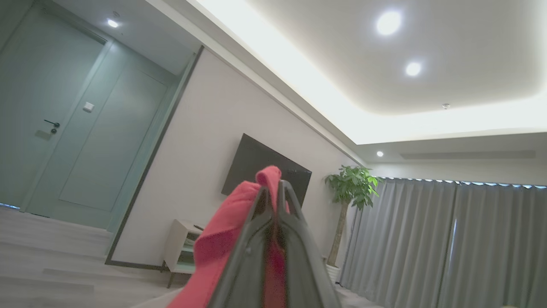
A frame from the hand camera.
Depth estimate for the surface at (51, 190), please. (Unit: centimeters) Depth: 218.9 centimeters.
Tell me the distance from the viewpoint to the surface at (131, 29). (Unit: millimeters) Around 2248 millimeters.
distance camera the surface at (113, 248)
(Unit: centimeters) I'd say 181.5 centimeters.
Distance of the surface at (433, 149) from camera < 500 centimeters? Yes.
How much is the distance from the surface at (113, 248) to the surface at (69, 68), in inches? Just about 81.7 inches.
